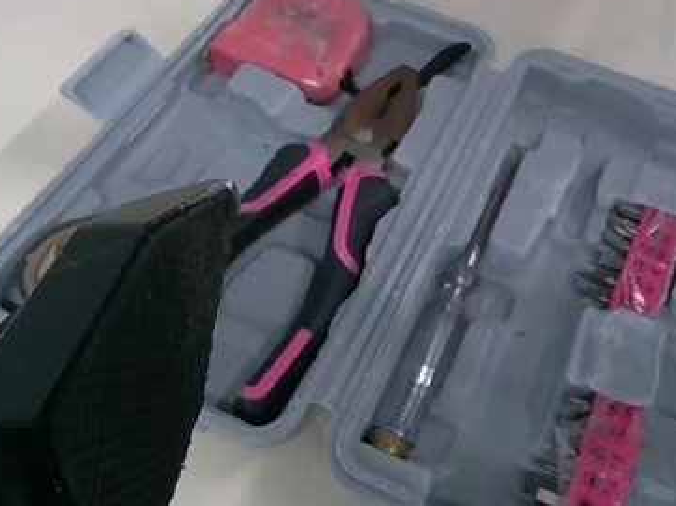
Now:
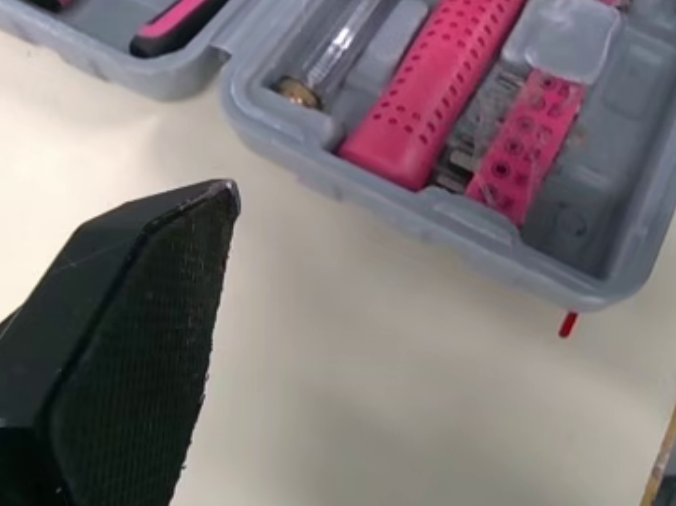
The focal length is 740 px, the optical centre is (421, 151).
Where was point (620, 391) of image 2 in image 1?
out of view
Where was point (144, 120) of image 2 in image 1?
[246, 469]
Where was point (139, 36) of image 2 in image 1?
[243, 398]
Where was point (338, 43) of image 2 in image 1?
[421, 382]
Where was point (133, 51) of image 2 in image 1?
[239, 413]
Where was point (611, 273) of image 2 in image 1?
out of view
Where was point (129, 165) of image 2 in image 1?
out of view
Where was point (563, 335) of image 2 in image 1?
out of view
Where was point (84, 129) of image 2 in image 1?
[197, 491]
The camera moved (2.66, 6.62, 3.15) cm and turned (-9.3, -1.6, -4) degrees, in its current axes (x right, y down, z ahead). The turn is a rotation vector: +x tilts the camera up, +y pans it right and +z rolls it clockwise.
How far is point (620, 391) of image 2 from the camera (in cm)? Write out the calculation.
Same point in image 1: out of view, so can't triangulate
Estimated depth ≈ 18.7 cm
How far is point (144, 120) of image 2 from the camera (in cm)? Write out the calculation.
Same point in image 1: (246, 469)
Lens distortion: small
With the camera's turn undone = (246, 469) rotated by (9.3, 1.6, 4) degrees = (260, 322)
Shift in y = 322 - 120 = 202 px
Pixels from centre = 322 - 151 = 171 px
Depth = (focal length * move down - pixels from centre * move ahead) / shift = (740 * 6.62 - 171 * 3.15) / 202 = (4898.8 - 538.65) / 202 = 4360.15 / 202 = 21.6 cm
